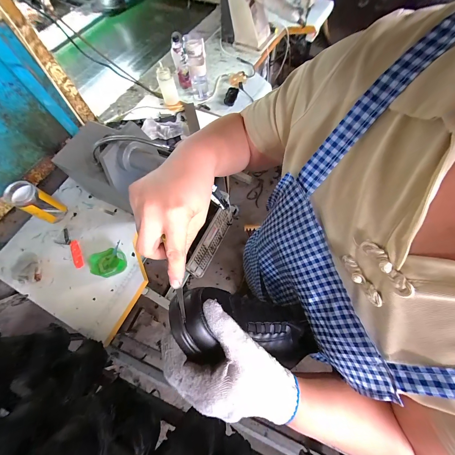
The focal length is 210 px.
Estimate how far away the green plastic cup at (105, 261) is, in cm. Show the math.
Edges: (89, 269), (126, 257)
True size ≈ 12.9 cm
Size in the image = √((126 - 89)² + (269 - 257)²) = 39 px
Distance from the camera = focal length · true size / size in the image = 210 · 12.9 / 39 = 69.5 cm
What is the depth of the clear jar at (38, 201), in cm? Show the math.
Edges: (7, 187), (64, 215)
True size ≈ 22.8 cm
Size in the image = √((64 - 7)² + (215 - 187)²) = 64 px
Distance from the camera = focal length · true size / size in the image = 210 · 22.8 / 64 = 74.8 cm
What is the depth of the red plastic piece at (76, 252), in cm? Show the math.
Edges: (73, 240), (80, 268)
True size ≈ 10.5 cm
Size in the image = √((80 - 73)² + (268 - 240)²) = 29 px
Distance from the camera = focal length · true size / size in the image = 210 · 10.5 / 29 = 76.0 cm
